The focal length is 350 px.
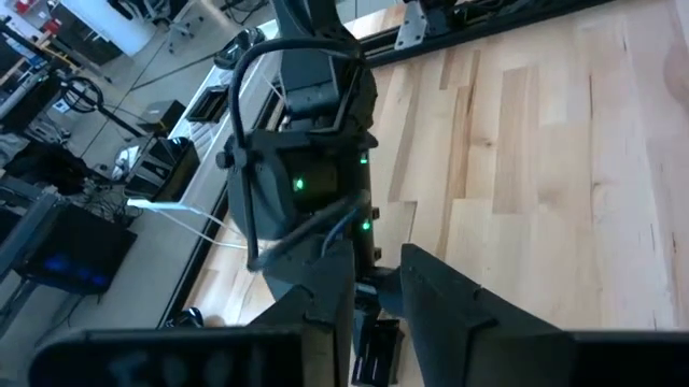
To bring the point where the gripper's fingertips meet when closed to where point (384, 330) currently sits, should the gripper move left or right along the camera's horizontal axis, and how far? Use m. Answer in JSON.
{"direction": "right", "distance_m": 0.027}

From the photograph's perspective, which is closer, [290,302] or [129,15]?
[290,302]

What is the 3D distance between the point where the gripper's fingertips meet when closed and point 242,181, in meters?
0.147

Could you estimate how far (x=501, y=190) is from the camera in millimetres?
377

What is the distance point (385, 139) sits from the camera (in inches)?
20.10

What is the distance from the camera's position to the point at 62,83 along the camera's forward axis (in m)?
2.661

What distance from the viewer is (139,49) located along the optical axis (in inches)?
188.49

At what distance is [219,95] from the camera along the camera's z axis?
499 millimetres

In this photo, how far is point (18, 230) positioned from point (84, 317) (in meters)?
0.695

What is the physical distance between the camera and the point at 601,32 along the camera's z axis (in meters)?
0.415

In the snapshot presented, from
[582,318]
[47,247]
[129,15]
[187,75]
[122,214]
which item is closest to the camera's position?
[582,318]

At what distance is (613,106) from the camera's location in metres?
0.361

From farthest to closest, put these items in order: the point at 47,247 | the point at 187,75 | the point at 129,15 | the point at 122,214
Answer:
the point at 129,15, the point at 187,75, the point at 122,214, the point at 47,247

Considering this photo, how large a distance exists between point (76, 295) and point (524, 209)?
10.470 ft

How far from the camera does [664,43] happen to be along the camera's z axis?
368 mm

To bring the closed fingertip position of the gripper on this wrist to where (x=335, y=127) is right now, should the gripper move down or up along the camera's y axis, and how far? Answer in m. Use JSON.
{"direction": "up", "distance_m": 0.070}

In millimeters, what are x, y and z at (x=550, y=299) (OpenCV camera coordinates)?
(176, 89, 300)

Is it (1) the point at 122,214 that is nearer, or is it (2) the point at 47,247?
(2) the point at 47,247

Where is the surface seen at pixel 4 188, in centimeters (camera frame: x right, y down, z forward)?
(-237.4, -5.5, 239.1)

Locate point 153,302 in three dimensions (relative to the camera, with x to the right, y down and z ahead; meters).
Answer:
(-1.148, 0.628, 2.045)

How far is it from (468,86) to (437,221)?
0.210 meters

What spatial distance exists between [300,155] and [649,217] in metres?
0.298

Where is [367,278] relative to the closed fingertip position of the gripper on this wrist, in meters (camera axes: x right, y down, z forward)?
(0.007, 0.052, 0.192)

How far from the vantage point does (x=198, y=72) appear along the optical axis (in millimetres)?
3452

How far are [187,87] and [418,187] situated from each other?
354.3 cm

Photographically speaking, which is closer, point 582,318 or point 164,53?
point 582,318

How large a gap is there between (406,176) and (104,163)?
12.140 ft
